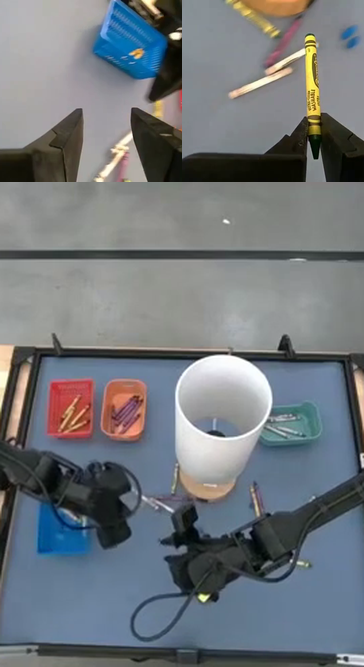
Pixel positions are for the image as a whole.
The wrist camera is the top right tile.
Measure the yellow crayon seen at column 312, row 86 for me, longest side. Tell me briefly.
In real life, the yellow crayon seen at column 312, row 86 is about 8.1 centimeters long.

